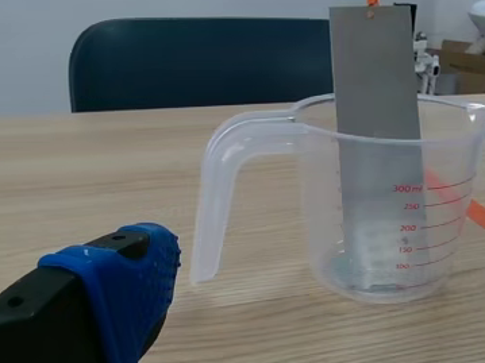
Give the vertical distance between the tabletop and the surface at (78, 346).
It's 3.5 inches up.
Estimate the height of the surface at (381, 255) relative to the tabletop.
Its height is 1.4 inches.
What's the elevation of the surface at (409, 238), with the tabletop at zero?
Its height is 1.7 inches.
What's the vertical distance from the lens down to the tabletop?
The camera is at 5.8 inches.
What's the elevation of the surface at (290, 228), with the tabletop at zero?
It's 0.0 inches up.
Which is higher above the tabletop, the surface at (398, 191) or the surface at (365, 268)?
The surface at (398, 191) is higher.
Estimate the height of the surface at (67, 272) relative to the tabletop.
Its height is 4.0 inches.
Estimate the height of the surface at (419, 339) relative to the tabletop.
It's 0.0 inches up.
